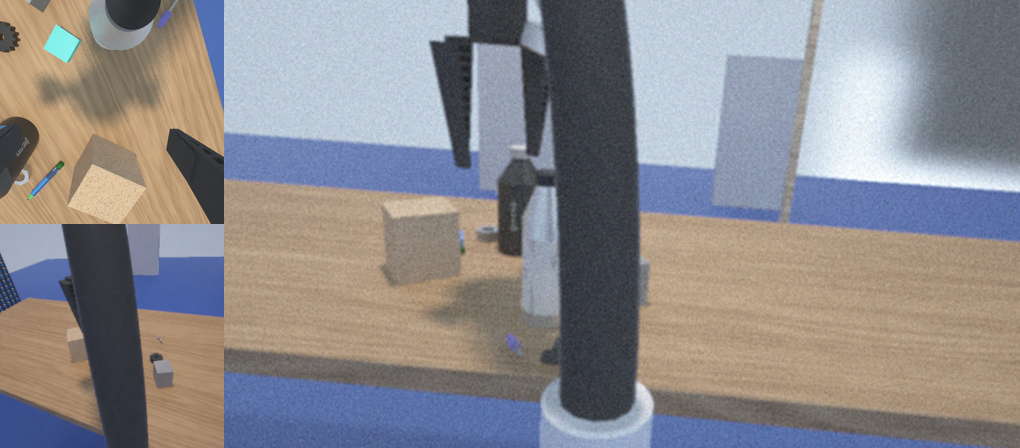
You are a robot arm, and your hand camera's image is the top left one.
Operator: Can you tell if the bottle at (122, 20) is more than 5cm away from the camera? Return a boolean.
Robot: true
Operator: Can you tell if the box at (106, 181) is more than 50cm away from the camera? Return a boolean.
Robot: false
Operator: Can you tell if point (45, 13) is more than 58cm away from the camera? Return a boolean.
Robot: false
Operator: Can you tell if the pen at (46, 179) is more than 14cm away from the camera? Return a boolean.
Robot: true
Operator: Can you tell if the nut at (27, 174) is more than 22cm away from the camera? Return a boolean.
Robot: true
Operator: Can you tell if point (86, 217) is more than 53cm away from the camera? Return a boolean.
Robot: false
